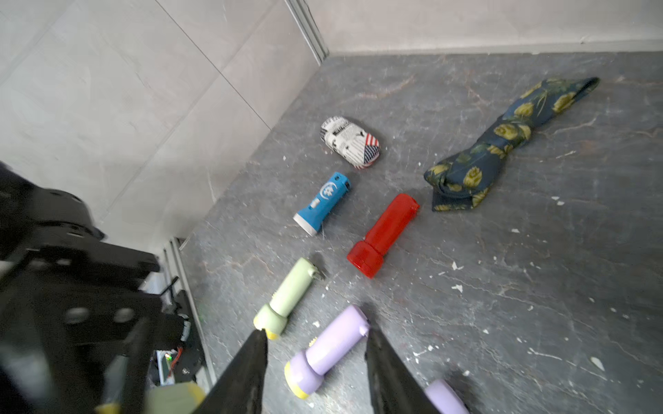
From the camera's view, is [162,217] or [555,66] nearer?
[555,66]

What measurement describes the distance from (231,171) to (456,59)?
63.4 centimetres

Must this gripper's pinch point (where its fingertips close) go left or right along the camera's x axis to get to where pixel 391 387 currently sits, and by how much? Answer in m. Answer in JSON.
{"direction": "right", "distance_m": 0.020}

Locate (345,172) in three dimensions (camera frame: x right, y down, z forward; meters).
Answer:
(0.050, -0.062, 0.444)

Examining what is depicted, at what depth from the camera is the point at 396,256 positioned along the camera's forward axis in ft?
1.059

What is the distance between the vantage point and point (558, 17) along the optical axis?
331 millimetres

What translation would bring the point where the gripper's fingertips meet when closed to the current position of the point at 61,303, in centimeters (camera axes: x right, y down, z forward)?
(-12.3, -0.8, 1.5)

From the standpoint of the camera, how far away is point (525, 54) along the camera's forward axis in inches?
13.83

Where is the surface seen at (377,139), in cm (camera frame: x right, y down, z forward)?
(11.0, -11.9, 43.5)

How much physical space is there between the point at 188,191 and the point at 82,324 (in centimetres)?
63.5

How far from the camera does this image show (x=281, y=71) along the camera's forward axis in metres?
0.715

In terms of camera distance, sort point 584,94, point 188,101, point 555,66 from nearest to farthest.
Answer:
point 584,94 → point 555,66 → point 188,101

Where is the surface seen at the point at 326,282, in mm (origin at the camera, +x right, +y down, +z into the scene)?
(11, 110, 366)

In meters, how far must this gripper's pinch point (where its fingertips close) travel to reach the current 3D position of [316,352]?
0.228

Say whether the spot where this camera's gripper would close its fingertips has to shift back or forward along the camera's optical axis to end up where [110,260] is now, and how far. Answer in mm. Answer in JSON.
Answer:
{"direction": "forward", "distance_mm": 39}

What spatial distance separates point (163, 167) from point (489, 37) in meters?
0.770

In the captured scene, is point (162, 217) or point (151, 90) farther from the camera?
point (162, 217)

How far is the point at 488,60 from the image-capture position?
0.381 metres

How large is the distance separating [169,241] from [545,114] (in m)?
0.864

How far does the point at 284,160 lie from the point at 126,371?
0.492 metres

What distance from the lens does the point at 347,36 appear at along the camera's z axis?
2.075 ft

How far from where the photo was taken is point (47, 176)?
1.631ft

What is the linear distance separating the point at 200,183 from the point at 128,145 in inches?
7.34

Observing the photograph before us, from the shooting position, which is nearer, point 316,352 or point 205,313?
point 316,352

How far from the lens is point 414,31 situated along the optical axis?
0.493 m

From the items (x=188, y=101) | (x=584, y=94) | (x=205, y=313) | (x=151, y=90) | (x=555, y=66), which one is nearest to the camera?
(x=584, y=94)

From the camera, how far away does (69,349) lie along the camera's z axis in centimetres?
10.5
